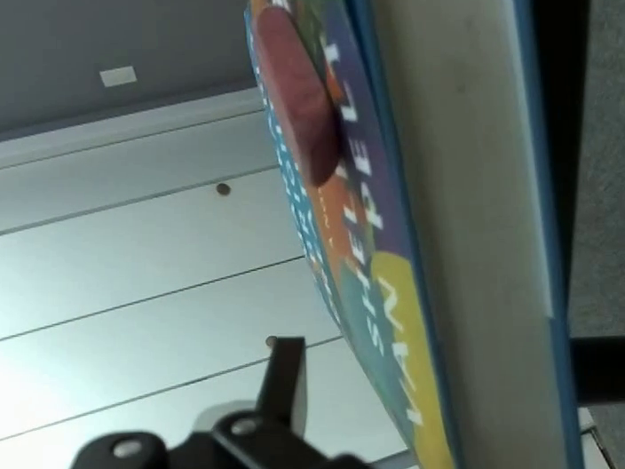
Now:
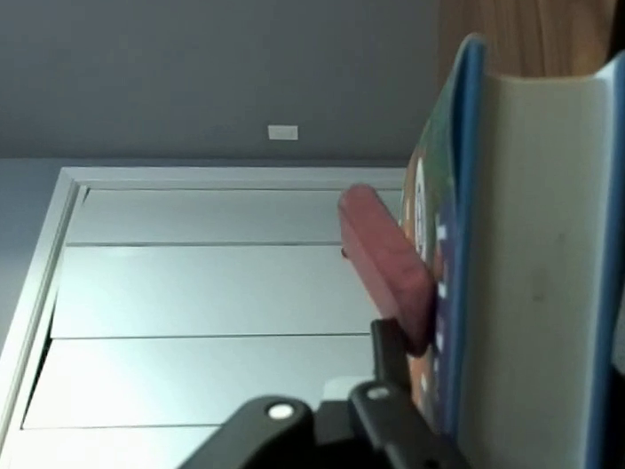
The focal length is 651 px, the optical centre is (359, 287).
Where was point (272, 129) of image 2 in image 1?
[105, 75]
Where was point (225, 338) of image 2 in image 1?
[121, 309]
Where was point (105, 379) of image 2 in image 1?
[3, 385]
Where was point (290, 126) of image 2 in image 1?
[124, 68]
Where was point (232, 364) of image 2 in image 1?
[135, 333]
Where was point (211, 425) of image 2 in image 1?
[133, 399]
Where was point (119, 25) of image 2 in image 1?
out of view
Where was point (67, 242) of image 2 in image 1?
out of view
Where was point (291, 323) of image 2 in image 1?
[185, 275]
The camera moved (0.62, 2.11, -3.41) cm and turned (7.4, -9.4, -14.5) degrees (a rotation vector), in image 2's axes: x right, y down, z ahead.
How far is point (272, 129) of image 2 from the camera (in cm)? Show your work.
Match in image 1: (105, 75)
Lens distortion: small
With the camera's turn undone = (105, 75) rotated by (-7.4, 9.4, 14.5) degrees = (273, 132)
Parallax in y = 132 − 129 = 3 px, too small to triangulate
Depth ≈ 281.1 cm
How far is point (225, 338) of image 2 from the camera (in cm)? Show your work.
Match in image 1: (121, 309)
Lens distortion: small
With the camera's turn undone = (121, 309) rotated by (-7.4, 9.4, 14.5) degrees = (226, 345)
Parallax in y = 345 − 338 = 7 px, too small to triangulate
Depth ≈ 246.9 cm
